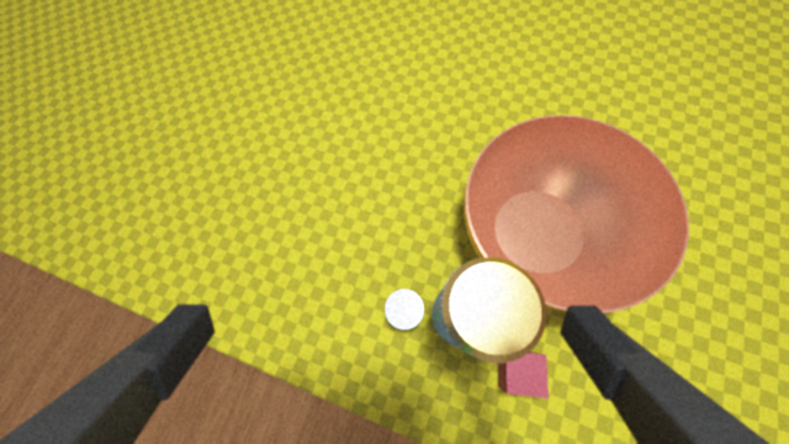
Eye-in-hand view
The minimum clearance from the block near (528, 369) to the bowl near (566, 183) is 3.8 centimetres.
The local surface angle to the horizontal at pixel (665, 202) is 83 deg.
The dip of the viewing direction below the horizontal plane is 71 deg.
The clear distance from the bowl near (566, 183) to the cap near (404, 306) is 6.0 centimetres.
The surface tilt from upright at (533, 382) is 90 deg.
